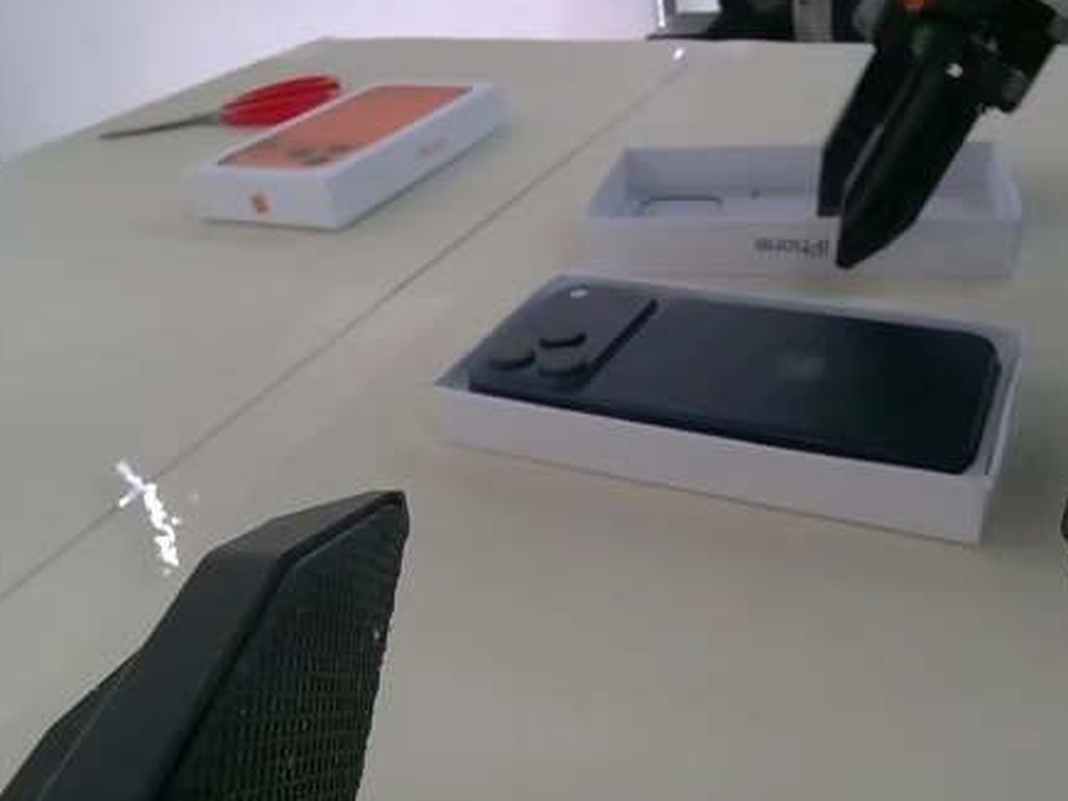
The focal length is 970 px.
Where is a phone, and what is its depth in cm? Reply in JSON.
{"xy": [934, 388], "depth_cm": 27.9}
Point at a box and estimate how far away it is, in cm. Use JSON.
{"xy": [346, 155], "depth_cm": 49.5}
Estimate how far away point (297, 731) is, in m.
0.073
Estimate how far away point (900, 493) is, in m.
0.253
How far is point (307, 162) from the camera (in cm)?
49.1
